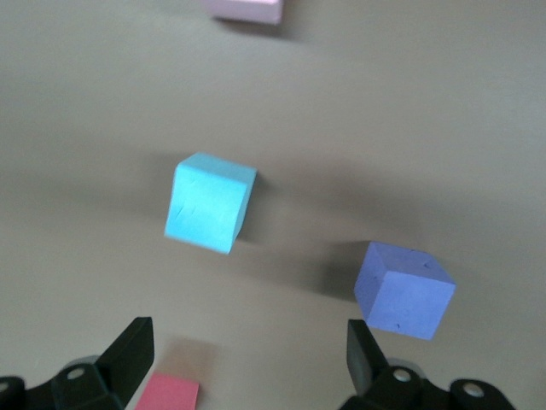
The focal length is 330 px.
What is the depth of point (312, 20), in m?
0.281
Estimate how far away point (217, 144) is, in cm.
32.1
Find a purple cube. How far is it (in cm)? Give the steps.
Location: (403, 291)
Endpoints: (356, 280), (449, 302)
Size in pixels = √((449 − 356)² + (302 − 280)²) = 96 px
True size ≈ 8.8 cm
Depth = focal length × true size ÷ size in pixels = 330 × 8.8 ÷ 96 = 30.3 cm
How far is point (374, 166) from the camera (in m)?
0.315
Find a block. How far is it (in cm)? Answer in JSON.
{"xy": [209, 202], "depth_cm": 27.4}
